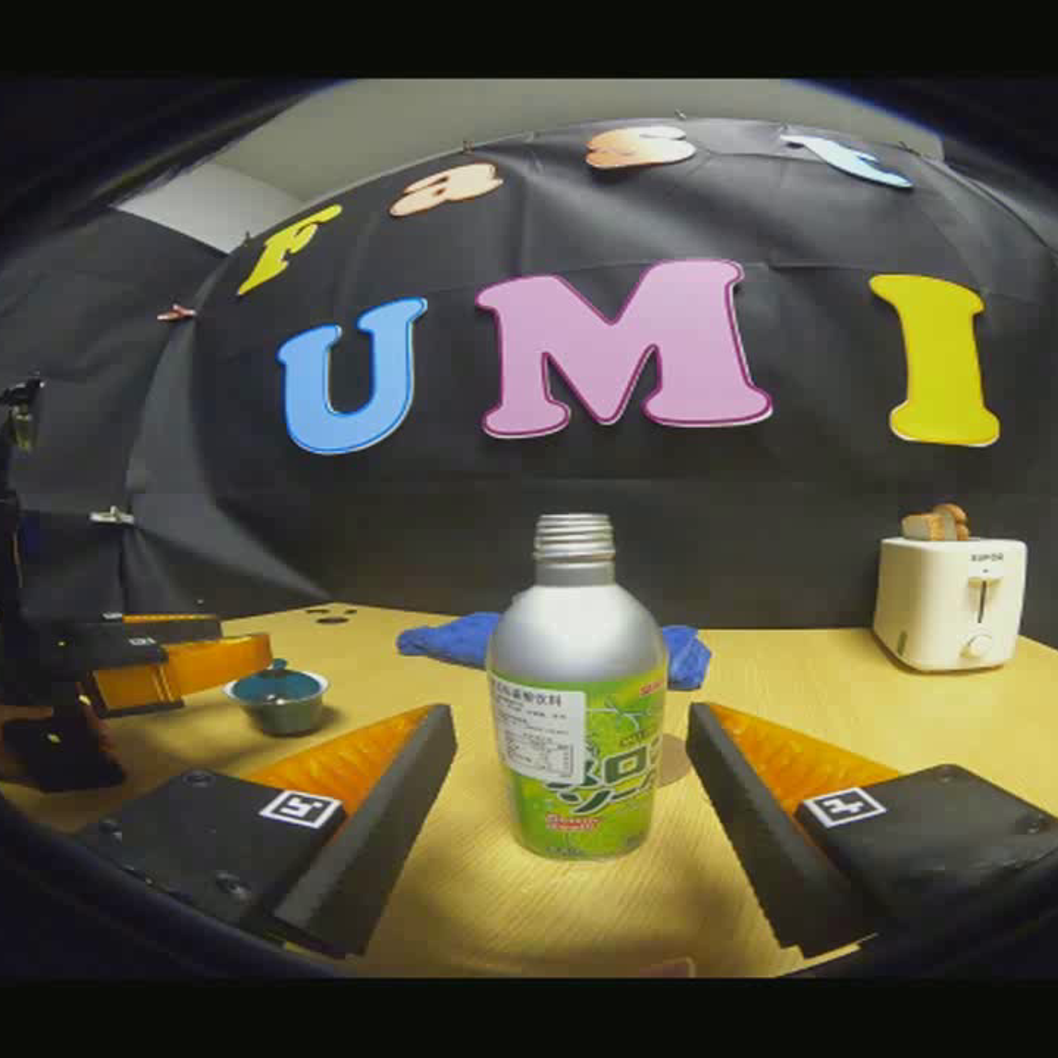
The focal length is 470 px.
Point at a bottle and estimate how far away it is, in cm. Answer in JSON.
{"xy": [578, 648], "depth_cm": 14.8}
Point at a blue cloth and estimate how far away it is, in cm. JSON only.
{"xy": [454, 641], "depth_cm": 51.6}
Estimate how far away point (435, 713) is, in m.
0.143
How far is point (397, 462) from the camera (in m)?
0.662
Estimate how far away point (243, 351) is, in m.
0.722
